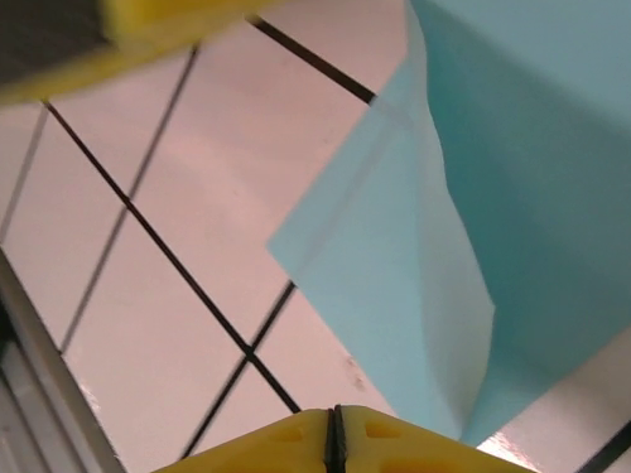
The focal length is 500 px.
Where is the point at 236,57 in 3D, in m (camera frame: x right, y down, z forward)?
(-0.031, -0.069, 0.195)

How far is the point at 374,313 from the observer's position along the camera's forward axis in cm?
15.5

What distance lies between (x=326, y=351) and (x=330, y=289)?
0.02m

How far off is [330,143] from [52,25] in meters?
0.11

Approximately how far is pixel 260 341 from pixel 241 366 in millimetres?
14

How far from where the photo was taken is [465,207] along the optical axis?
5.47 inches

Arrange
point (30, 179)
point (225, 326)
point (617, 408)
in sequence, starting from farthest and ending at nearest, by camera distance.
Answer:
point (30, 179)
point (225, 326)
point (617, 408)

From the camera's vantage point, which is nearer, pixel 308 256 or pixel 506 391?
pixel 506 391

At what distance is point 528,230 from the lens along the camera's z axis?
5.07 inches

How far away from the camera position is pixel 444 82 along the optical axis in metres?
0.14

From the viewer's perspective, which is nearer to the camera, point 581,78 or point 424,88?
point 581,78

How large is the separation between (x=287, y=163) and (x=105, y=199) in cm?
11.6

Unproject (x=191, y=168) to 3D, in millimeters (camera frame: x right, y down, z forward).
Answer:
(-52, -28, 209)

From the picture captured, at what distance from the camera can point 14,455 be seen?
291mm

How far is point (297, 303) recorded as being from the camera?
0.569 feet

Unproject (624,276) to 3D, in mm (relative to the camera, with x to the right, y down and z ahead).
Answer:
(73, 10, 115)

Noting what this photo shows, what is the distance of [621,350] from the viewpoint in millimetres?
115

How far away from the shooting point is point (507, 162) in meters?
0.13

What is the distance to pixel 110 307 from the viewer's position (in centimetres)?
24.2

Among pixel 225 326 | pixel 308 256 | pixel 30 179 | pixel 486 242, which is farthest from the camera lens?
pixel 30 179

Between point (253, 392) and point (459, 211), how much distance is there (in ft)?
0.33

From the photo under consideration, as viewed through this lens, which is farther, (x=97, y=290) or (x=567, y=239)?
(x=97, y=290)
